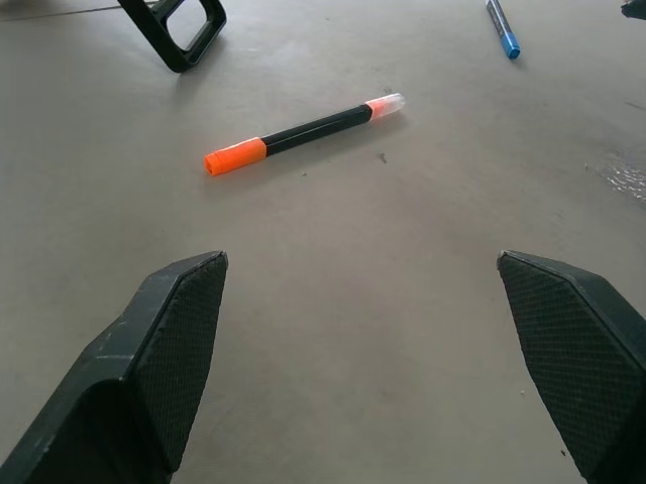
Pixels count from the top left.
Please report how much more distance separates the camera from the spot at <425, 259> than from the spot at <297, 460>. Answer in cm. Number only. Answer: 5.9
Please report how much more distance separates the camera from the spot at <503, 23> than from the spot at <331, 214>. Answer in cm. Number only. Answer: 15.4
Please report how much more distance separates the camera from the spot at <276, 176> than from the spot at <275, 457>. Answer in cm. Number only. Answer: 7.9
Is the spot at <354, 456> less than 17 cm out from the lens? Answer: Yes.
